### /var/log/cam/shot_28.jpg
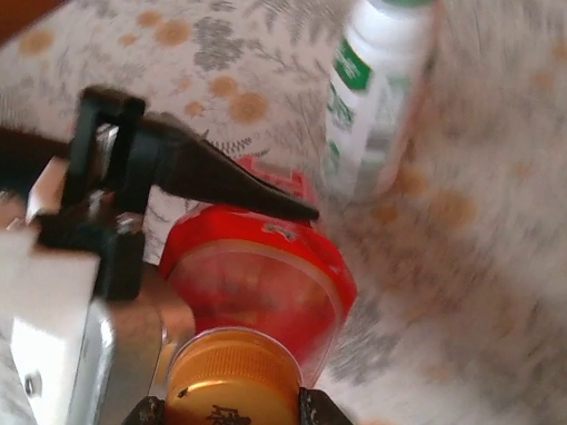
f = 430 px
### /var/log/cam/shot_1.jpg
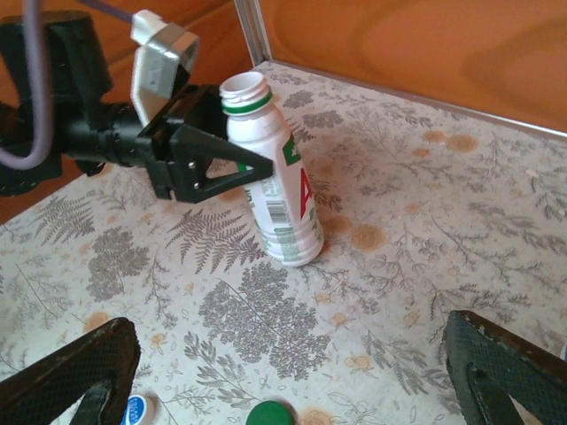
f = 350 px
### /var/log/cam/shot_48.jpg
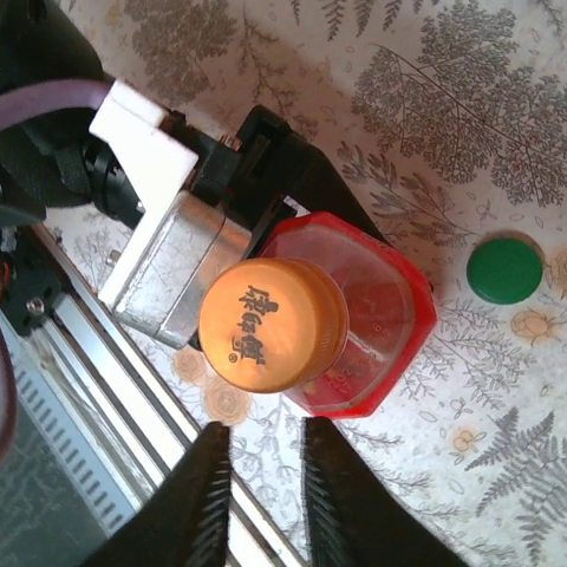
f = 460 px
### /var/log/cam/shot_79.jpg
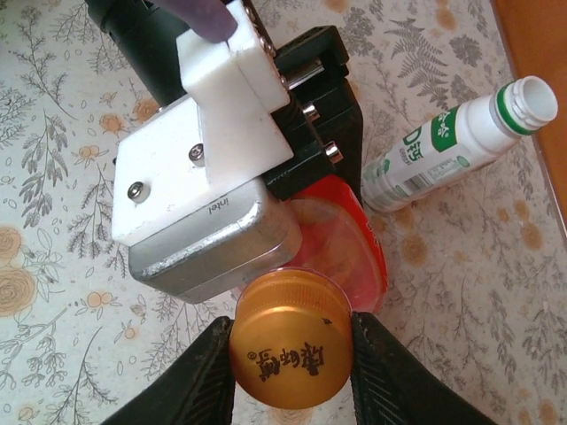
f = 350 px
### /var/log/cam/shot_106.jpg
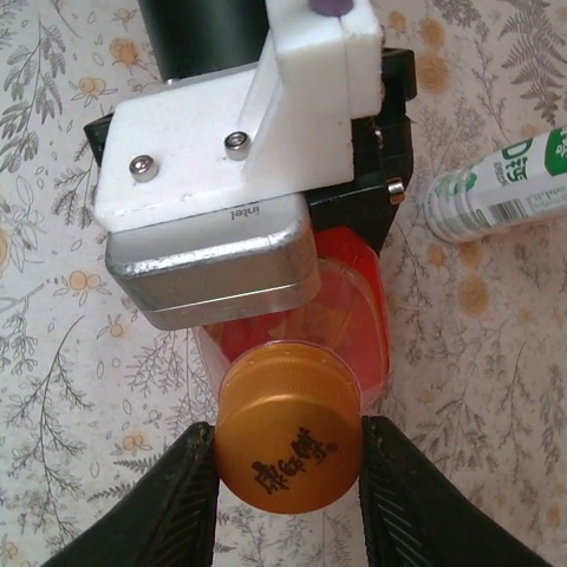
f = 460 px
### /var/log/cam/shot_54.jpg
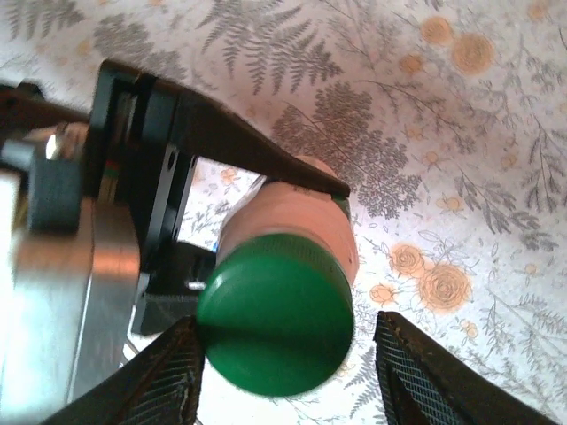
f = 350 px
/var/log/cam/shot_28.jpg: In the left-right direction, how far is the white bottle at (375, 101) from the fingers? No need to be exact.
Right 9 centimetres.

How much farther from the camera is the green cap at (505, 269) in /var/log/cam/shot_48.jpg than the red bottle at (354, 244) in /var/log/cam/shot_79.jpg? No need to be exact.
16 centimetres.

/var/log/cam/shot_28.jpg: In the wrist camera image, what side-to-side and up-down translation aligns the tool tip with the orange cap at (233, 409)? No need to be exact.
Right 0 centimetres, then up 1 centimetre.

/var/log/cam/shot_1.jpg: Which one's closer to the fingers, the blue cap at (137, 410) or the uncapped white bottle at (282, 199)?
The uncapped white bottle.

